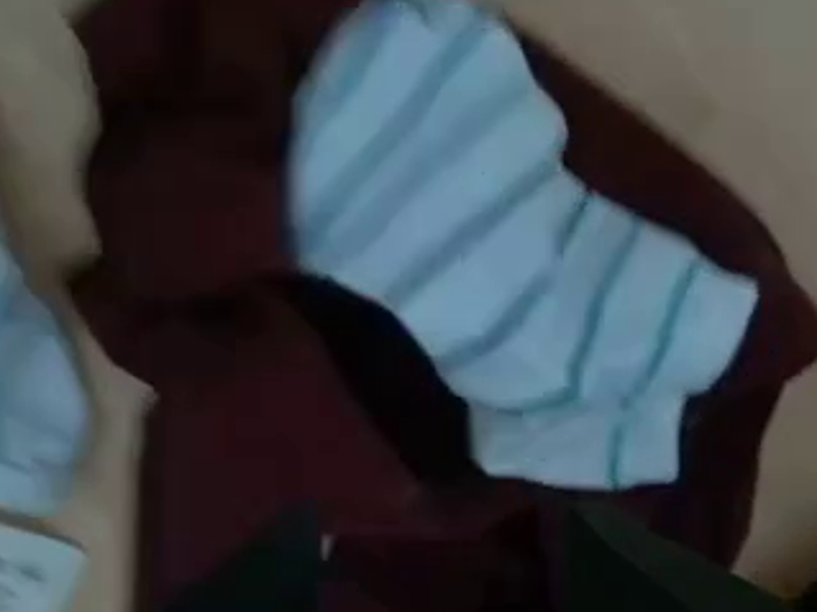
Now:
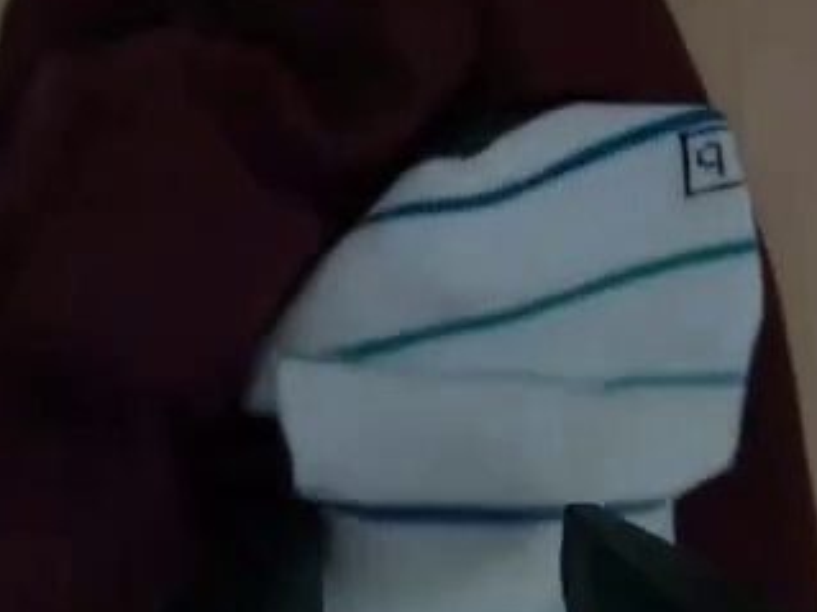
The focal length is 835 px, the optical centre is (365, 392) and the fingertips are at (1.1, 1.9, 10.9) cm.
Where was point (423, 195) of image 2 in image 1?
[314, 119]
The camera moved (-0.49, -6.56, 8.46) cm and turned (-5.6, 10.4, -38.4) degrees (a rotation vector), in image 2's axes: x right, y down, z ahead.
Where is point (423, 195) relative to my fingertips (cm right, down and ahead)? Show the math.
Match in image 1: (314, 119)
Lens distortion: small
Without the rotation = (314, 119) rotated by (5.6, -10.4, 38.4) degrees = (384, 8)
Disparity in y = 8 − 195 = -187 px
Pixels from centre = 8 − 392 = -384 px
Depth = (focal length × move down − pixels from centre × move ahead) / disparity = (835 × (-6.56) − (-384) × 8.46) / (-187) = (-5477.6 − (-3248.64)) / (-187) = -2228.96 / (-187) = 11.9 cm
Right of the camera = (x − centre x) × depth / focal length = (423 − 365) × 11.9 / 835 = 0.8 cm
Down from the camera = (y − centre y) × depth / focal length = (195 − 392) × 11.9 / 835 = -2.8 cm
From the fingertips = (right, down, depth) − fingertips = (0.8, -2.8, 11.9) − (1.1, 1.9, 10.9) = (-0.3, -4.7, 1.0) cm
Would closing now pinch that exact spot? no
